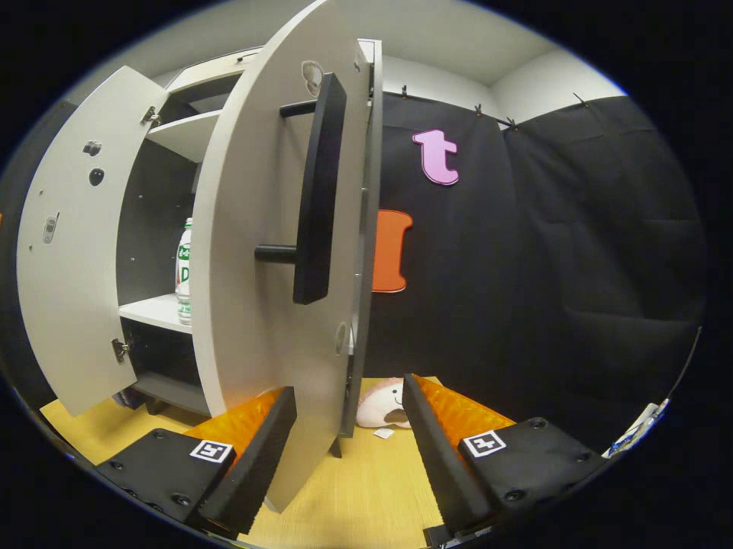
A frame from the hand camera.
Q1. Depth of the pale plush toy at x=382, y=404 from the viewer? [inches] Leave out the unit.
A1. 22.9

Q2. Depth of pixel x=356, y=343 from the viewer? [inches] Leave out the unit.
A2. 14.7

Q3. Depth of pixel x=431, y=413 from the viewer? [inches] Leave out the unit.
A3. 3.8

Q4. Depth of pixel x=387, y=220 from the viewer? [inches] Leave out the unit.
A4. 35.5

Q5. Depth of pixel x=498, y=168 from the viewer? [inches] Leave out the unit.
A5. 38.8

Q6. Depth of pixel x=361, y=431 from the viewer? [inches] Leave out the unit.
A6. 21.5

